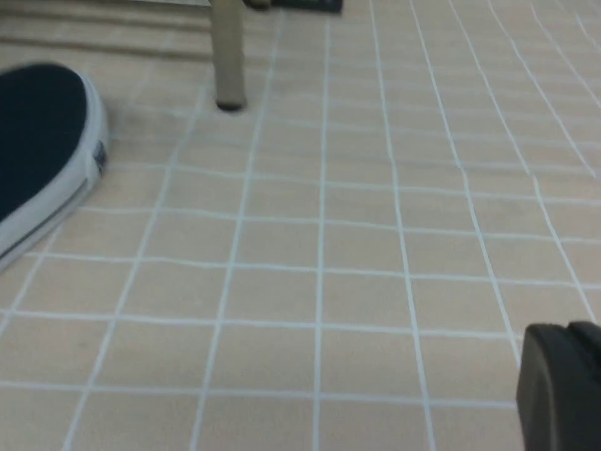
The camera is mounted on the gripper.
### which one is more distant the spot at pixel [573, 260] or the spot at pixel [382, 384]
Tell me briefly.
The spot at pixel [573, 260] is further.

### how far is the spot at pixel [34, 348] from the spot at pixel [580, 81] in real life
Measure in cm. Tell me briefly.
Approximately 50.3 centimeters.

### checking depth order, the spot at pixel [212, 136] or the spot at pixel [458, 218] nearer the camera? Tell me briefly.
the spot at pixel [458, 218]

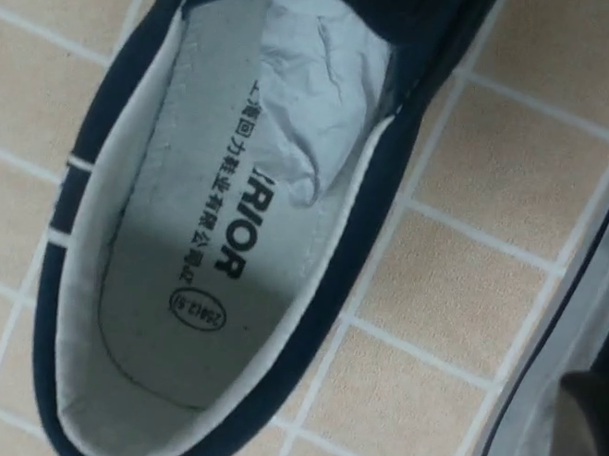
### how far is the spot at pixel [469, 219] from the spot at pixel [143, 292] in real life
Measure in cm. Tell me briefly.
Approximately 9.6 centimeters.

